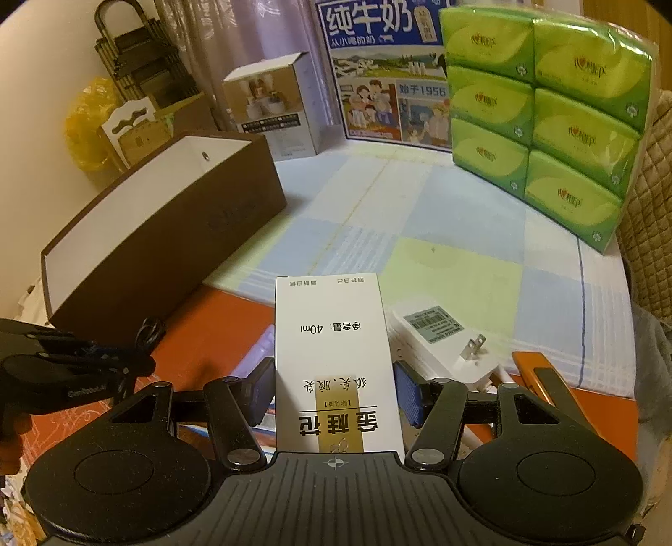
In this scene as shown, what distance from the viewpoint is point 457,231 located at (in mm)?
350

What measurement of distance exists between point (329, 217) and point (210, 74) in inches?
67.87

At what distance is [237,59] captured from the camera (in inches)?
51.20

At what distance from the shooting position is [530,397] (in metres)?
0.074

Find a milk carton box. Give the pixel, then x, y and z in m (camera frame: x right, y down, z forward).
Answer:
(378, 71), at (0.065, -0.350, 0.410)

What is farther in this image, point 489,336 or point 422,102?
point 422,102

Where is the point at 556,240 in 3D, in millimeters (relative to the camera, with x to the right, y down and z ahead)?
(266, -61, 309)

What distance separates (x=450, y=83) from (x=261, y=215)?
32.1 cm

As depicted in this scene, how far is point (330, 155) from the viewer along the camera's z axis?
20.67 inches

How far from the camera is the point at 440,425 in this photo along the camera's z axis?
0.070 meters

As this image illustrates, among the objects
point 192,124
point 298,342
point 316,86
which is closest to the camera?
point 298,342

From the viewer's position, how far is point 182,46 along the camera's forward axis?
51.25 inches

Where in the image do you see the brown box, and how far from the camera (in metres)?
[167, 234], 0.313 metres

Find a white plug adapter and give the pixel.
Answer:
[437,340]

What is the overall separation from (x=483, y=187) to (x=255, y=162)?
1.019 feet

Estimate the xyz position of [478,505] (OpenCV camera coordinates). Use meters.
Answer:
(0.024, 0.037, 0.041)

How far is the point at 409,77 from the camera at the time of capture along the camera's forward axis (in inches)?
15.57

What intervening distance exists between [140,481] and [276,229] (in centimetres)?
39.5

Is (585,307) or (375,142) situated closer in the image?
(585,307)

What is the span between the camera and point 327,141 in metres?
0.565
